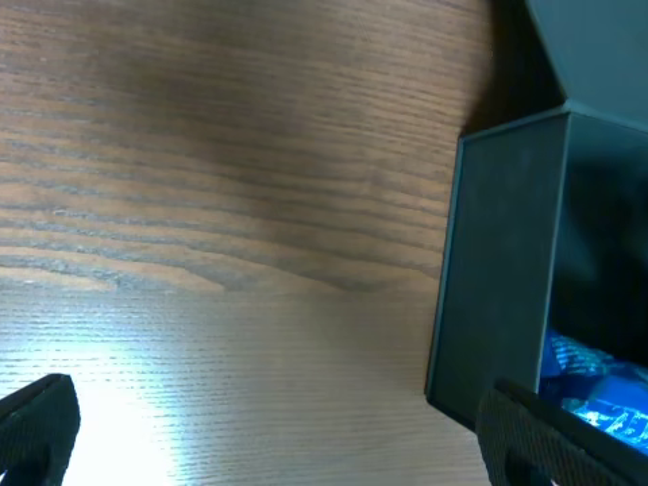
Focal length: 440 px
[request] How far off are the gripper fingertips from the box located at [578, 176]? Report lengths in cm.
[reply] 33.4
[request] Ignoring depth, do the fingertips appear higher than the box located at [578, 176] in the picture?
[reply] no
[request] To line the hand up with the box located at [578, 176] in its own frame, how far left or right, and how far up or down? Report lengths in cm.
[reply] right 22.7, down 2.6
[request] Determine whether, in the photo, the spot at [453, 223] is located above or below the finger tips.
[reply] above
